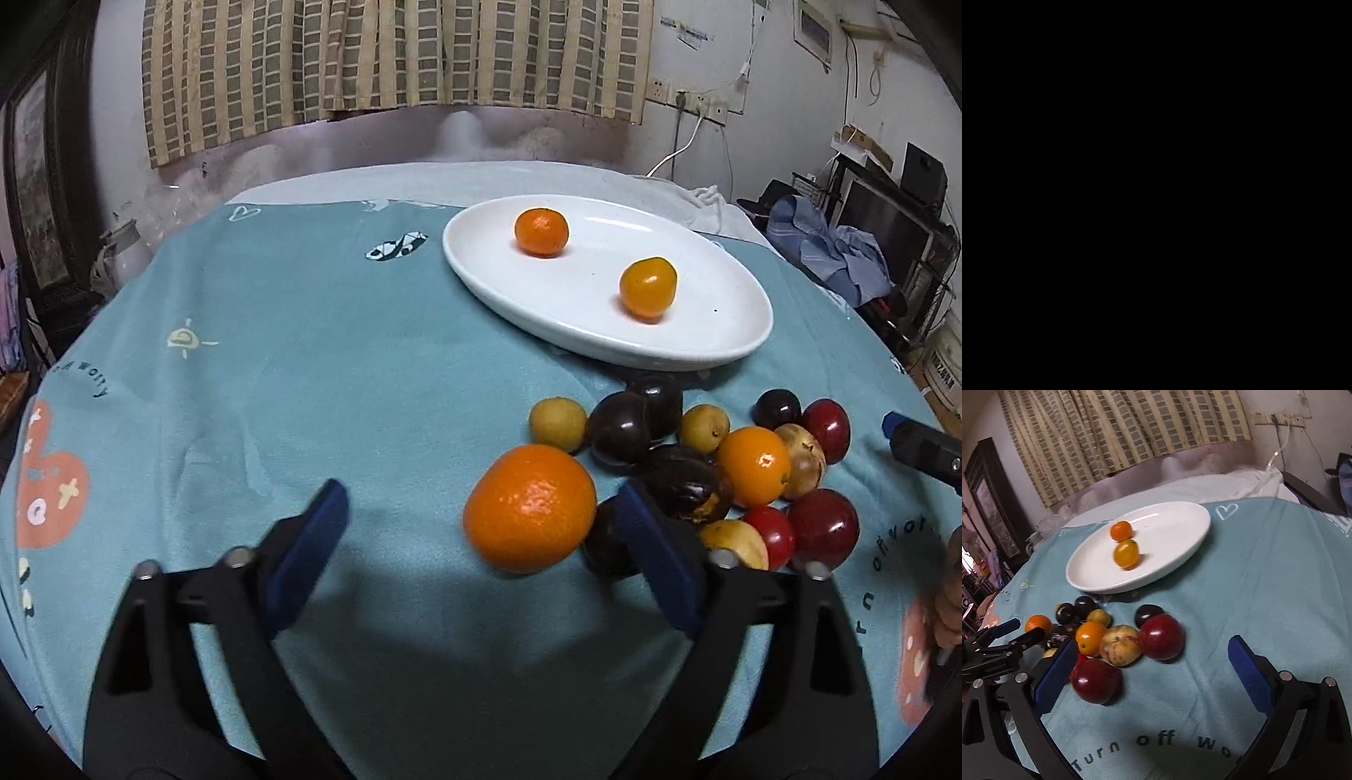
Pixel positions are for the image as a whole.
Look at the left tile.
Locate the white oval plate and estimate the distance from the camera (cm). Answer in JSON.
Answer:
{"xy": [481, 252], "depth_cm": 27.1}

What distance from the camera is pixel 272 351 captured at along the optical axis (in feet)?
0.651

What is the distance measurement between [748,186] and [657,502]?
4.817ft

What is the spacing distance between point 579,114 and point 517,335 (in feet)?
3.353

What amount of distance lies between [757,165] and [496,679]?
1.576 meters

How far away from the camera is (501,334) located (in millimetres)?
210

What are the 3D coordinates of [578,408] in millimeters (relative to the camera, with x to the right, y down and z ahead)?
(42, 11, 154)

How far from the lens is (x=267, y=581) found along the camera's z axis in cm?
6.1

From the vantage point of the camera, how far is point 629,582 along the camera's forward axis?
0.116 meters

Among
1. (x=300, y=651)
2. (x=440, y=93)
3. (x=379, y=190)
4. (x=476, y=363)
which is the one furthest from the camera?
(x=440, y=93)

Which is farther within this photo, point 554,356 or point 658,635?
point 554,356

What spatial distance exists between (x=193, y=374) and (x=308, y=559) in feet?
0.529

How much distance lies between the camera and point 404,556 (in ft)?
0.408

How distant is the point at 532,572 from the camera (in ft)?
0.362

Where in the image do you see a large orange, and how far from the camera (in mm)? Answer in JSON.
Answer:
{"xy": [529, 507], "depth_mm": 105}

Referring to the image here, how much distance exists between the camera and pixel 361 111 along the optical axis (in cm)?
69.5

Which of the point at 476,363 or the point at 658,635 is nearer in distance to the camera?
the point at 658,635

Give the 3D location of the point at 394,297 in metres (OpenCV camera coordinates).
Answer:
(-0.058, -0.057, 0.240)

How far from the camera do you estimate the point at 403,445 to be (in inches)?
6.28
